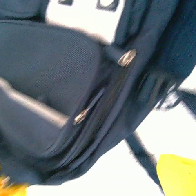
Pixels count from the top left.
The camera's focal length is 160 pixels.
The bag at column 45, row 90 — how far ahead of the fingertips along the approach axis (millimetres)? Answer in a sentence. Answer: The gripper's remaining advance to be level with the bag at column 45, row 90 is 127 millimetres.
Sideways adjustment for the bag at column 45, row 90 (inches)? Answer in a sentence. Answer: The left/right gap between the gripper fingers and the bag at column 45, row 90 measures 1.7 inches to the left.
